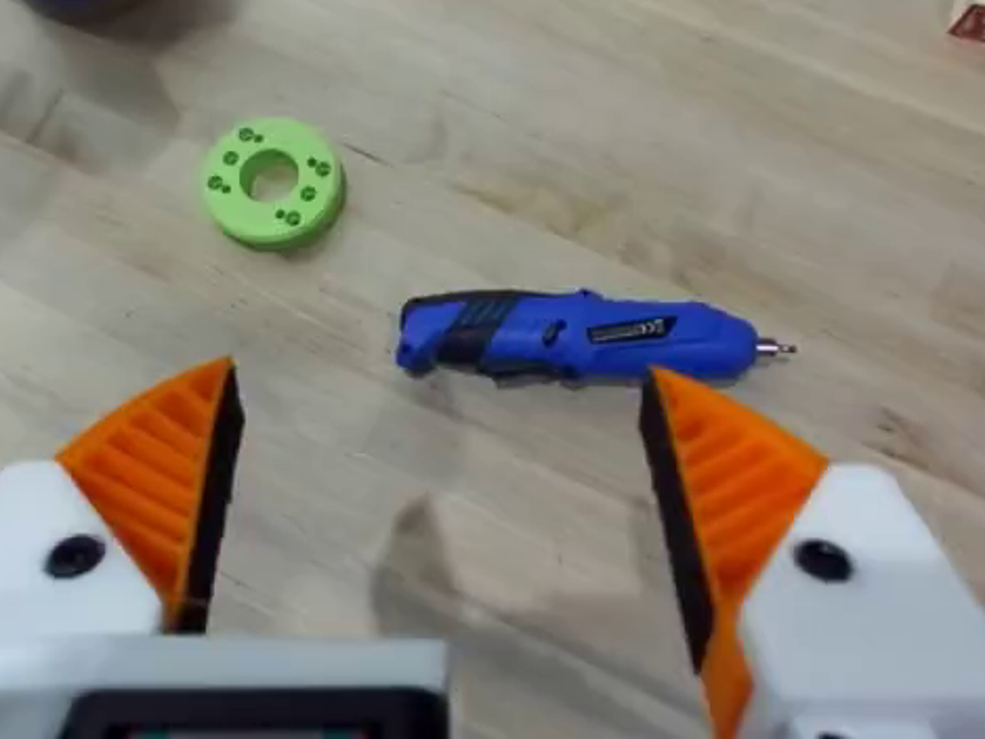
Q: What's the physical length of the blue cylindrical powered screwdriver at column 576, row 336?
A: 0.201 metres
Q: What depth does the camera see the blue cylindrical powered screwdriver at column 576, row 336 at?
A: 0.427 metres
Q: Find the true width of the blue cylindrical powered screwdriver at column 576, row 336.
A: 0.048 metres
